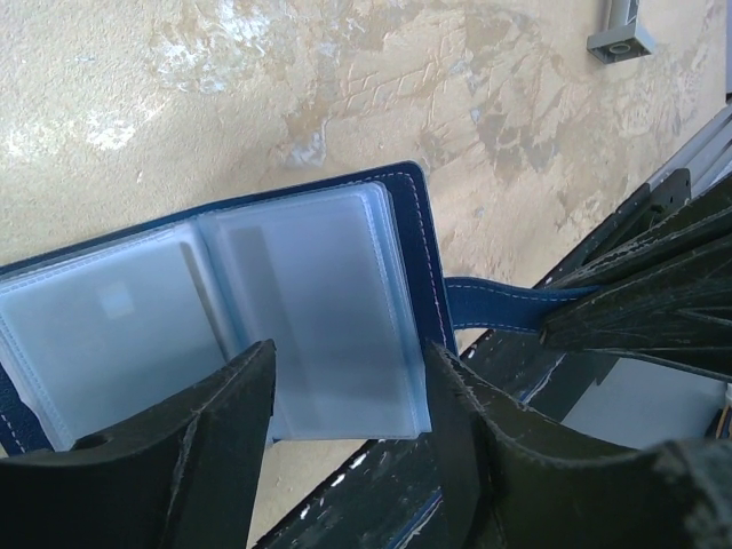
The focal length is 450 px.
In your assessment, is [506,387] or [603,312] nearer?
[603,312]

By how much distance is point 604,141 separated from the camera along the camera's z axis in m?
0.342

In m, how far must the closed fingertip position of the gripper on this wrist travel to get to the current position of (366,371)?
0.016

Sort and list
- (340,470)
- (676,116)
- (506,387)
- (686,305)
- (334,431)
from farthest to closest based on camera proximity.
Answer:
(676,116), (506,387), (340,470), (334,431), (686,305)

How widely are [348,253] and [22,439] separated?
11.2 centimetres

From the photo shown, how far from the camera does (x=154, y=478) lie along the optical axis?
0.065 m

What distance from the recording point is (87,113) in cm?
13.5

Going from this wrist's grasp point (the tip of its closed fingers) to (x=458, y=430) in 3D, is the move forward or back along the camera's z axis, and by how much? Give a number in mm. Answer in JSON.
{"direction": "back", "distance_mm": 54}

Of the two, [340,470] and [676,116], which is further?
[676,116]

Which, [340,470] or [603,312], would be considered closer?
[603,312]

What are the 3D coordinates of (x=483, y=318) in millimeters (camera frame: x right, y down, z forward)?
(36, 13, 145)

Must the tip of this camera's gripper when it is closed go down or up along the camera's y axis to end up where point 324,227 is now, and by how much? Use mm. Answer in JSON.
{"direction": "up", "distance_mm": 41}

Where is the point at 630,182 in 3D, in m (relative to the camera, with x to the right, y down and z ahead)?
(0.222, -0.083, 0.382)

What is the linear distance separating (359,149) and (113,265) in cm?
11.0

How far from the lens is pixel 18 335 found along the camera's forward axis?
12.9cm

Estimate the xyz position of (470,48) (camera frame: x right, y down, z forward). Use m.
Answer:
(0.052, -0.123, 0.236)

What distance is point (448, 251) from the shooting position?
9.66 inches

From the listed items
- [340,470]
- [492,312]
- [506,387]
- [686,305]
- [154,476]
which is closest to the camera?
[154,476]

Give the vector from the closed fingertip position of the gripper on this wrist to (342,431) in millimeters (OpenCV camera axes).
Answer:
(-4, 35, 25)

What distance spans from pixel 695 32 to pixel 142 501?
575mm

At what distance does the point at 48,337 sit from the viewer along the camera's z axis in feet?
0.437

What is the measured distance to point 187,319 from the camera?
0.157 metres

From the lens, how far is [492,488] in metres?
0.071

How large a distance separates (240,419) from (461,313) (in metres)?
0.076

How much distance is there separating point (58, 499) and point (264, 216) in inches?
4.42

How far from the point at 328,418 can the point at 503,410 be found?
10.1 cm

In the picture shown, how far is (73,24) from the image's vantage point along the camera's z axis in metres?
0.130
